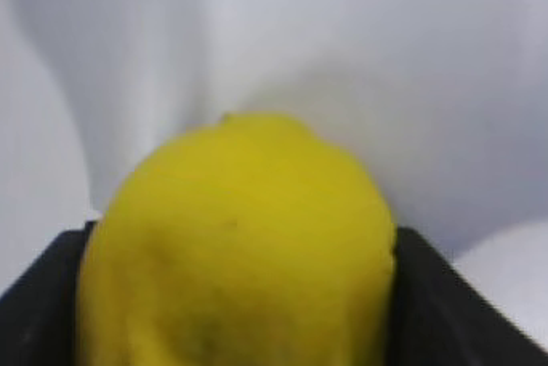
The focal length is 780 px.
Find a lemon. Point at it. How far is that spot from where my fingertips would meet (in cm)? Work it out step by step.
Where the fingertips would meet: pixel (233, 282), depth ≈ 12.1 cm
Lemon: pixel (239, 265), depth ≈ 9.4 cm
Ahead = object depth - fingertip depth = 9.4 - 12.1 = -2.7 cm
Right of the fingertips ≈ 0.1 cm
Down from the fingertips ≈ -0.8 cm
Distance = √(ahead² + right² + down²) = √((-2.7)² + 0.1² + (-0.8)²) = 2.8 cm
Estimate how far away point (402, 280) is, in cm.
10.1
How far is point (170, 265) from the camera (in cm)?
9.5
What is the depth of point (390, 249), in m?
0.11
